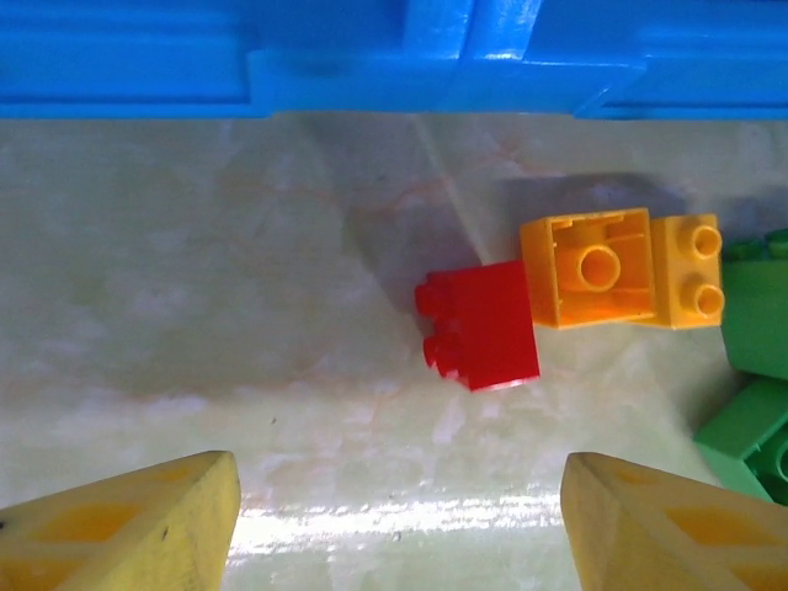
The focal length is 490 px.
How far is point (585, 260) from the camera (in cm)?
14.2
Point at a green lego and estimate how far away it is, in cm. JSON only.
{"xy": [743, 443], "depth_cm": 14.9}
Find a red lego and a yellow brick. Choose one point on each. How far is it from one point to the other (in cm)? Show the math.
Red lego: pixel (483, 345), depth ≈ 12.3 cm
Yellow brick: pixel (685, 240), depth ≈ 13.1 cm
Offset across the image ≈ 6.3 cm
Depth offset = 13.1 - 12.3 = 0.8 cm
Straight-line distance = √(offset across the image² + depth offset²) = √(6.3² + 0.8²) = 6.4 cm
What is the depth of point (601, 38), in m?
0.10
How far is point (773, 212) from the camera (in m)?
0.17
